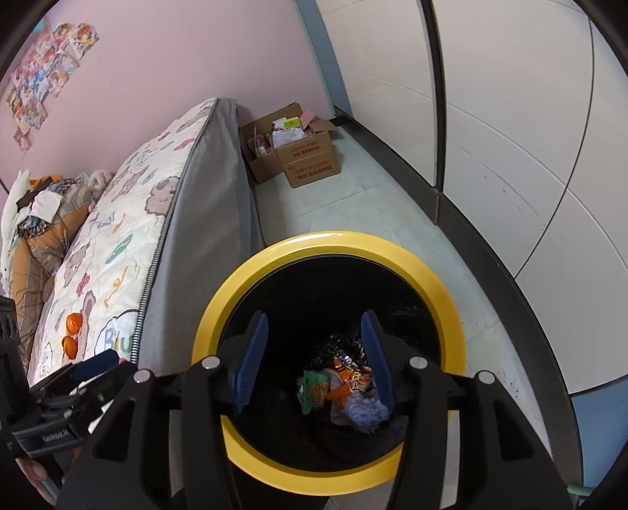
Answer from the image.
**What's the depth to the spot at pixel (386, 276)? Report lengths in m.**
0.26

**Say how much deeper the spot at pixel (405, 173) sits than the spot at pixel (446, 395). Report lengths in m.**
0.85

**Say how far the spot at pixel (354, 217) is from the spot at pixel (446, 395). Report lengths in m.**
1.00

**I'm trying to tell which is farther from the camera, the spot at pixel (468, 88) or the spot at pixel (386, 250).**
spot at pixel (468, 88)

**the depth at the spot at pixel (354, 217)? Report lengths in m.**
1.02

**how far between the spot at pixel (468, 88) and the spot at pixel (386, 276)
Report lengths in m.**
0.46

**How far into the scene is the spot at pixel (172, 151), counting from the camera? Report lengths in m.**
0.68

